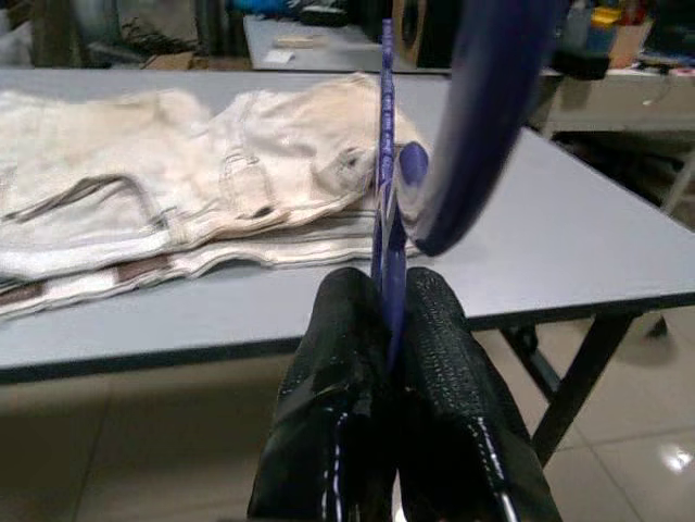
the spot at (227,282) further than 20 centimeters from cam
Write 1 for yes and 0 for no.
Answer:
1
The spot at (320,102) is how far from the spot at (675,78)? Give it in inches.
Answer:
37.2 inches
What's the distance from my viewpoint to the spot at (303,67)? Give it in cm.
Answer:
90.6 centimeters
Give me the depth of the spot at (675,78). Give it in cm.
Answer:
104.5 centimeters
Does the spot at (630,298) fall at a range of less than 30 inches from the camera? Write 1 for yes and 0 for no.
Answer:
1
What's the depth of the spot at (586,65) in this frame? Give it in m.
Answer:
0.946 meters
